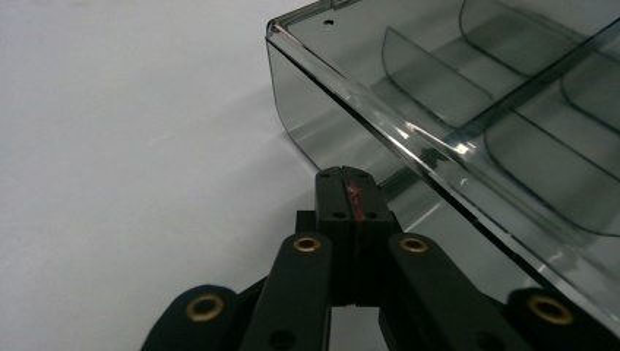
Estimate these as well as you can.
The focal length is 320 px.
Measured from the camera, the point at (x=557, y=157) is 5.1 inches away.
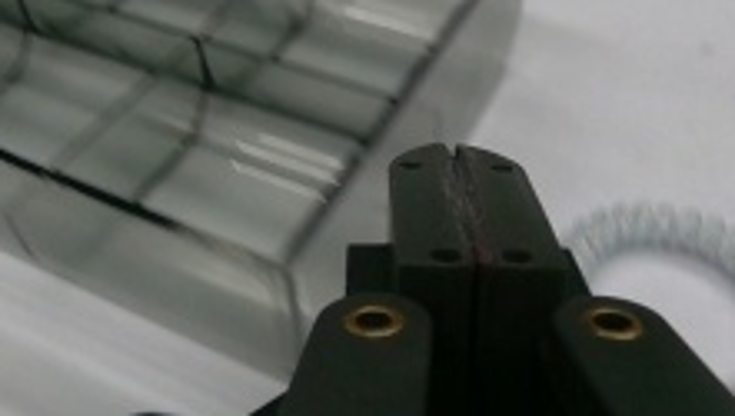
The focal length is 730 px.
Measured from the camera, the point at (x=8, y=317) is 5.9 inches away.
